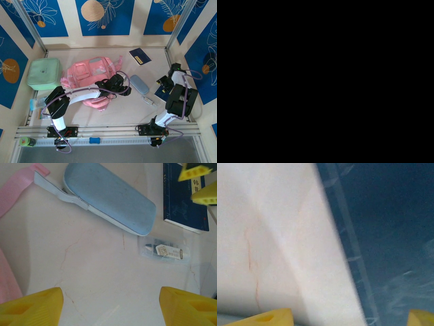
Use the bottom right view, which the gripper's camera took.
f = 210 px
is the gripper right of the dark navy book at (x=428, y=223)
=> no
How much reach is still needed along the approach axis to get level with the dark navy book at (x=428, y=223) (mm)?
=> 37 mm
